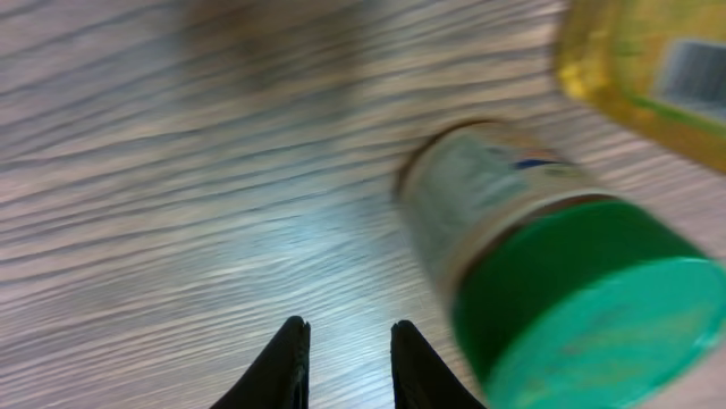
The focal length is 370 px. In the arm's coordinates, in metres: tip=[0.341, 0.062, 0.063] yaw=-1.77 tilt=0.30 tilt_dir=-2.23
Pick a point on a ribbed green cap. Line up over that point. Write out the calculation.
Ribbed green cap: pixel (591, 305)
Going straight down, the gripper lands at: (316, 203)
Offset right in the image ~ 0.054 m
Offset up in the image ~ 0.012 m (as if seen from straight overhead; perspective puts the point's pixel below the landing spot)
Image right, in the arm's axes = (cos(yaw), sin(yaw)) = (cos(-1.77), sin(-1.77)) = (-0.198, -0.980)
Image up, in the arm's axes = (-sin(yaw), cos(yaw)) = (0.980, -0.198)
Move = offset right * image right + offset up * image up = 0.054 * (-0.198, -0.980) + 0.012 * (0.980, -0.198) = (0.001, -0.055) m
Target = tip + move = (0.341, 0.062) + (0.001, -0.055) = (0.342, 0.007) m
Distance to move = sqrt(0.001**2 + (-0.055)**2) = 0.055 m
Lined up before moving (within 0.02 m)? 0.055 >= 0.02, so no
